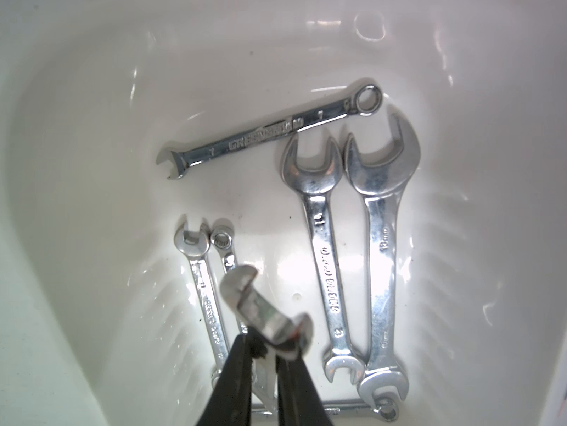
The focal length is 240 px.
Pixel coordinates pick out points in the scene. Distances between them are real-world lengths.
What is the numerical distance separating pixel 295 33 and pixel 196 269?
0.125m

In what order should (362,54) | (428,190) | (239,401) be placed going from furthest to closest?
1. (428,190)
2. (362,54)
3. (239,401)

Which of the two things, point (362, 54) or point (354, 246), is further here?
point (354, 246)

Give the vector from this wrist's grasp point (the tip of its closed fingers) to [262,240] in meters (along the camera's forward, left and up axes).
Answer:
(0.039, 0.006, 0.035)

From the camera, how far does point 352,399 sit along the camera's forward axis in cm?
17.5

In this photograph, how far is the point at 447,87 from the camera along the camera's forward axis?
0.109 metres

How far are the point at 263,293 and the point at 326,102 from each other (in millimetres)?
105

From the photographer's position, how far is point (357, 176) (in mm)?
122

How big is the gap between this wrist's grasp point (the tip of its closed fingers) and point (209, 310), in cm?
6.8

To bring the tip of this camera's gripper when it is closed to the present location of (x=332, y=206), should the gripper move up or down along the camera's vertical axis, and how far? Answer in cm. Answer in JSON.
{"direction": "up", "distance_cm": 5.3}

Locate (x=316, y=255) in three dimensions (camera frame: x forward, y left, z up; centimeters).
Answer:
(13.8, -1.8, -2.3)

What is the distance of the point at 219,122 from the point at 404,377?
187 millimetres

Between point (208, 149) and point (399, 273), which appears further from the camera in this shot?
point (399, 273)

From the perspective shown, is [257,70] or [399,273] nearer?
[257,70]

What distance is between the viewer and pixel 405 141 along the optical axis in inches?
4.61

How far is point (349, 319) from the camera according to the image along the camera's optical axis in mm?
153

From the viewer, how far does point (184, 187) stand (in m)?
0.124

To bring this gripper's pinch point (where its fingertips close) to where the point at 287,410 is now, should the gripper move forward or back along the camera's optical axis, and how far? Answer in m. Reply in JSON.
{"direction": "back", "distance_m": 0.030}

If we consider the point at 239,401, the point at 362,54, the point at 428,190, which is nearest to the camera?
the point at 239,401

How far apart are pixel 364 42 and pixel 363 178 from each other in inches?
2.18

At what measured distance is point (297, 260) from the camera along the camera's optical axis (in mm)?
139

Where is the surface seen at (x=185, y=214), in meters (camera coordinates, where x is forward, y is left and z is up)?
(0.129, 0.055, -0.001)

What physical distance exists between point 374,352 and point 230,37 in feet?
0.606

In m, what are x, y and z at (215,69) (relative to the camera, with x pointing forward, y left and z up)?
(0.106, 0.032, 0.062)

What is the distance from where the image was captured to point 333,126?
11.5 centimetres

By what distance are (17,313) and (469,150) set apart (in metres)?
0.287

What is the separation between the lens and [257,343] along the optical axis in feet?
0.272
